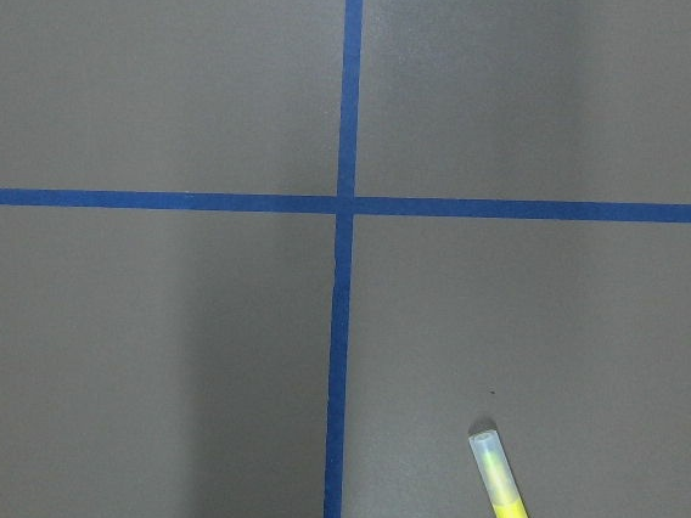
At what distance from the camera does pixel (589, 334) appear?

Around 30.6 cm.

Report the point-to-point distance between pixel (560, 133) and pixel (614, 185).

Looks like 4.1 cm.

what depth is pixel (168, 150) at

Somewhere near 33.2 cm.

